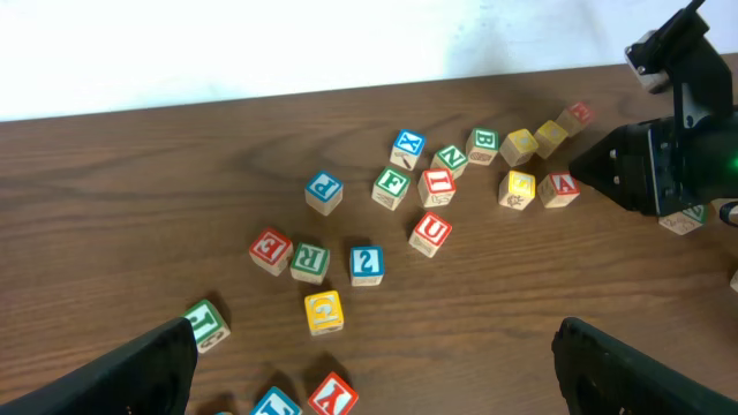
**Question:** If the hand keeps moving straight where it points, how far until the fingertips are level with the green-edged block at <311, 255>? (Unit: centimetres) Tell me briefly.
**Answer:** About 22.6 centimetres, forward only.

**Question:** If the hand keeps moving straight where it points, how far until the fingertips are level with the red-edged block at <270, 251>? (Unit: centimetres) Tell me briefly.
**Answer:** About 22.5 centimetres, forward only.

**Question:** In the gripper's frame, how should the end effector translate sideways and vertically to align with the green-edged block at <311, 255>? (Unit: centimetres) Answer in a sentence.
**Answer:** Shift 5.6 centimetres to the left and 12.3 centimetres down.

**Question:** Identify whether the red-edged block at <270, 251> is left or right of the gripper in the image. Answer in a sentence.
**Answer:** Pretty sure it's left.

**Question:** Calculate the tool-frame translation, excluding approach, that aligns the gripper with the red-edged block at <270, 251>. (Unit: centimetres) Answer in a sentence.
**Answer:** The sideways and vertical offset from the gripper's axis to the red-edged block at <270, 251> is 9.4 centimetres to the left and 11.9 centimetres down.

